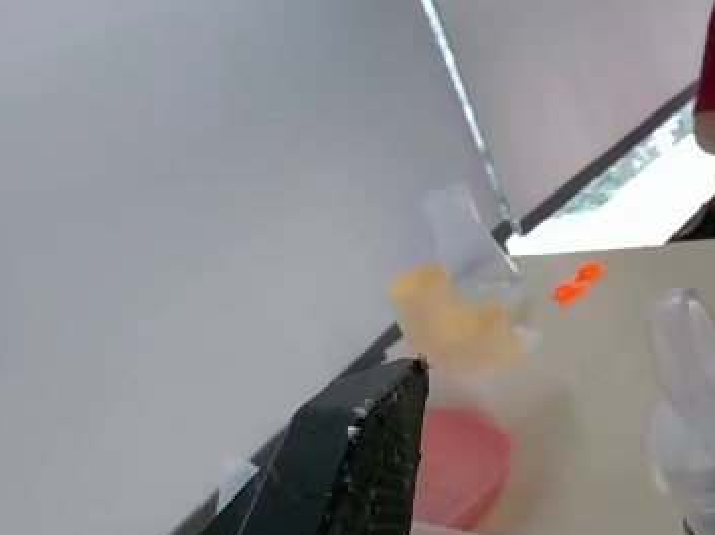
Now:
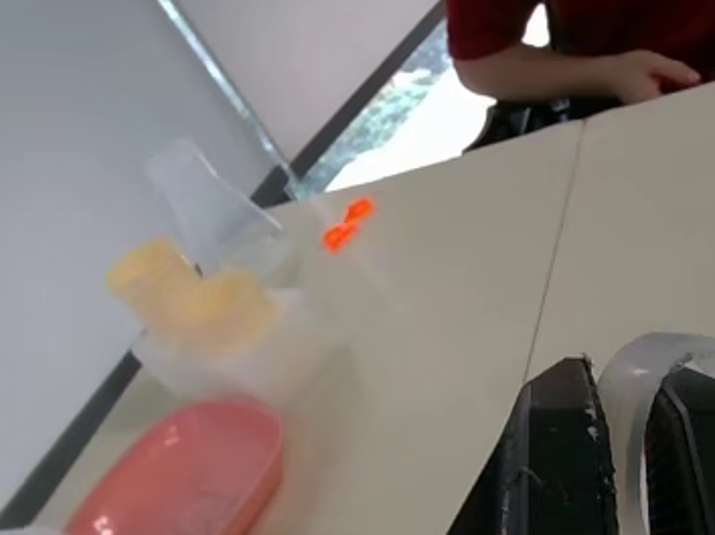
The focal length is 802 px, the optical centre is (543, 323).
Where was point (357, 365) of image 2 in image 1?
[576, 409]
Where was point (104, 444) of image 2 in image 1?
hidden
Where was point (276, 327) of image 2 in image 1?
[521, 360]
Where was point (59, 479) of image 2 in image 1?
hidden
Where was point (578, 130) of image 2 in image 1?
out of view
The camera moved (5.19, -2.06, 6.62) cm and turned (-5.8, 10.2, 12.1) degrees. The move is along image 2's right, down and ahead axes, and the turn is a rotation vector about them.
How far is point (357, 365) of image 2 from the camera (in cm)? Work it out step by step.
Same point in image 1: (576, 409)
Lens distortion: small
Corrected for the turn = (576, 409) rotated by (5.8, -10.2, -12.1) degrees = (443, 334)
Shift in x = 443 - 357 = 86 px
Pixels from centre = 443 - 543 = -100 px
Depth = (focal length * move right - pixels from centre * move ahead) / shift = (802 * 5.19 - (-100) * 6.62) / 86 = (4162.38 - (-662)) / 86 = 4824.38 / 86 = 56.1 cm
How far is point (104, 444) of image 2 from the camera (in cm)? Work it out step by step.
Same point in image 1: hidden, so can't triangulate
Depth by eye: about 65.4 cm
